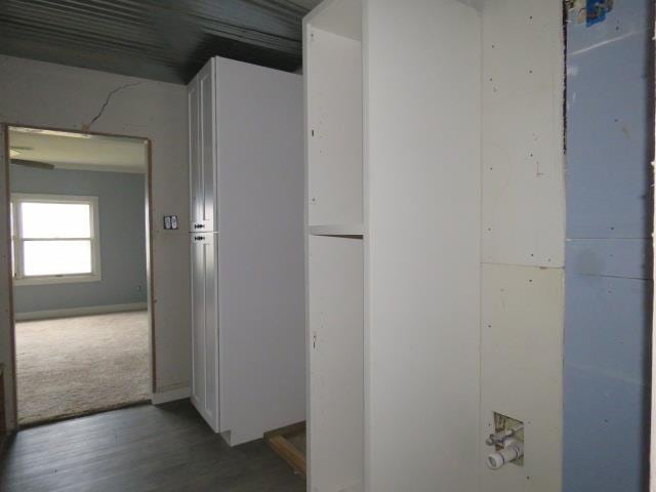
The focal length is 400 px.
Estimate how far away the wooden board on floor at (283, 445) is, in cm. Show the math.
Endpoints: (303, 421), (303, 476)
Real size ≈ 32.5 cm
Size in pixels = 476 − 421 = 55 px
Distance = focal length × real size ÷ size in pixels = 400 × 32.5 ÷ 55 = 236.4 cm
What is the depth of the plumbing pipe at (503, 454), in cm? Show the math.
Endpoints: (487, 461), (523, 445)
Real size ≈ 12.2 cm
Size in pixels = √((523 − 487)² + (461 − 445)²) = 39 px
Distance = focal length × real size ÷ size in pixels = 400 × 12.2 ÷ 39 = 125.1 cm
